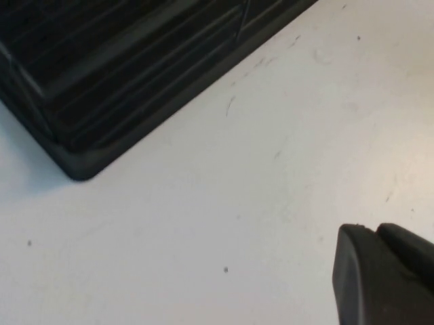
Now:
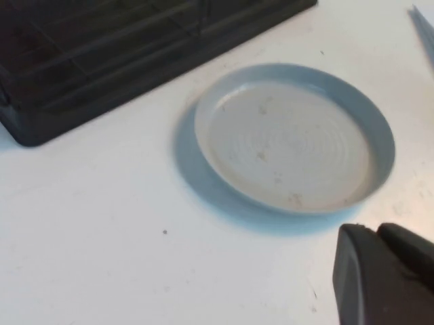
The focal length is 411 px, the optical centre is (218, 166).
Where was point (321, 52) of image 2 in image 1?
[360, 37]
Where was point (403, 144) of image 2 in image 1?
out of view
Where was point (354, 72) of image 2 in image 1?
[396, 62]
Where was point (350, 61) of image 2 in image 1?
[390, 48]
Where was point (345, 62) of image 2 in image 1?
[386, 49]
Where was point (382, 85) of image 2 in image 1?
[425, 76]
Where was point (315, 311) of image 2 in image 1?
out of view
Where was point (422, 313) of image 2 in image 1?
on the gripper
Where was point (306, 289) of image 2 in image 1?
hidden
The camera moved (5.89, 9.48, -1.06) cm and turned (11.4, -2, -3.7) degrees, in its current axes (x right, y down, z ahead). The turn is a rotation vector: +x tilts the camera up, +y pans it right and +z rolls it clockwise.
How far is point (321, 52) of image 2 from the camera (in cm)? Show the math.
Match in image 1: (360, 37)
Lens distortion: small
Corrected for the turn = (360, 37) rotated by (-11.4, 2, 3.7) degrees = (376, 131)
Disparity in y = 131 - 52 = 79 px
Pixels from centre = 131 - 166 = -35 px
Depth = (focal length · move down - pixels from centre · move ahead) / disparity = (411 · 9.48 - (-35) · (-1.06)) / 79 = (3896.28 - 37.1) / 79 = 3859.18 / 79 = 48.9 cm
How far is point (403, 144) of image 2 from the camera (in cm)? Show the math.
Match in image 1: out of view, so can't triangulate
Estimated depth ≈ 39.4 cm
